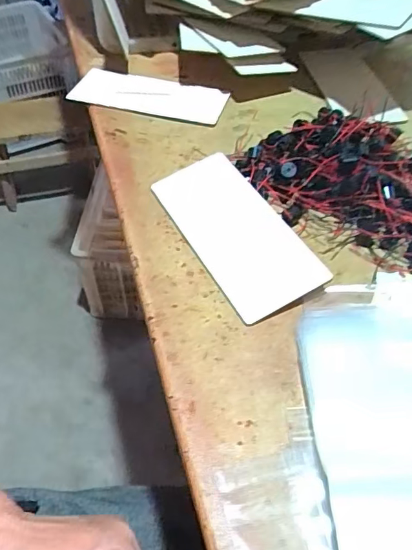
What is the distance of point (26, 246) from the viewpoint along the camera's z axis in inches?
53.92

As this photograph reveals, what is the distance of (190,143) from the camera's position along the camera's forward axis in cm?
43.2

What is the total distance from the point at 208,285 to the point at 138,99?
0.802 ft

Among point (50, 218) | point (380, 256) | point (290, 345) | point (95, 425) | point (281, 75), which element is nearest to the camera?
point (290, 345)

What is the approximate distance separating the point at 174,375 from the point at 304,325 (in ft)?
0.284

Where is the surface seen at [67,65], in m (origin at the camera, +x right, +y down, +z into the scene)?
(-0.455, -0.686, 1.584)

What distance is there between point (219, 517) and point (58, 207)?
4.447ft

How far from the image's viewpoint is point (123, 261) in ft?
3.375

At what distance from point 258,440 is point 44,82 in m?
1.489

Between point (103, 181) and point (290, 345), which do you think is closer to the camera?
point (290, 345)

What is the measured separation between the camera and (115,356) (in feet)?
3.632

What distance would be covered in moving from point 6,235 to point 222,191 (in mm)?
1203

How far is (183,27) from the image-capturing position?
51.1 centimetres

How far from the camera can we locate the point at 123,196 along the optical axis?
0.379 meters

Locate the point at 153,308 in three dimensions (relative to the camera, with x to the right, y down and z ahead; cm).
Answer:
(-3.4, 2.1, 30.7)

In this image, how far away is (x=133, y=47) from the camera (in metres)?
0.547

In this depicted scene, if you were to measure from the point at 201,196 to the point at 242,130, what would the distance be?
114 millimetres

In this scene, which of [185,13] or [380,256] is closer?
[380,256]

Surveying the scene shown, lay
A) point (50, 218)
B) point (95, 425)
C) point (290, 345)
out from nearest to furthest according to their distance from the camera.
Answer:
point (290, 345), point (95, 425), point (50, 218)

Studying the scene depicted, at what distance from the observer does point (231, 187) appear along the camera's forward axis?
369 mm

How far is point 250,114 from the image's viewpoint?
0.461 metres

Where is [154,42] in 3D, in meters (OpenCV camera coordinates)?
(-0.058, -0.260, 0.544)
